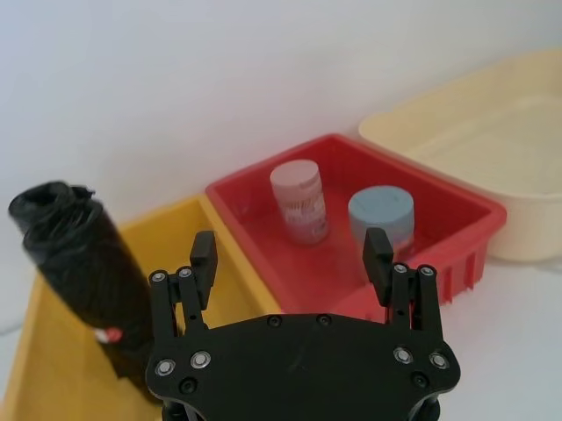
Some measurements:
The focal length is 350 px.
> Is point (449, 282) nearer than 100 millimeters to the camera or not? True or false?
false
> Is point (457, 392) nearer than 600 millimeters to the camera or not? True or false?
true
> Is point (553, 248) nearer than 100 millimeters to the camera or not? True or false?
false
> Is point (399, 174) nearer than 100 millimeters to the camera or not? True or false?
false
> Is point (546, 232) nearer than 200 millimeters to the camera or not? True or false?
false
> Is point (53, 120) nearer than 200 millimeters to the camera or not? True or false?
false
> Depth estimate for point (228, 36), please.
344 millimeters
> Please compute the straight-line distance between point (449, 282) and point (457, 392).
75 millimeters
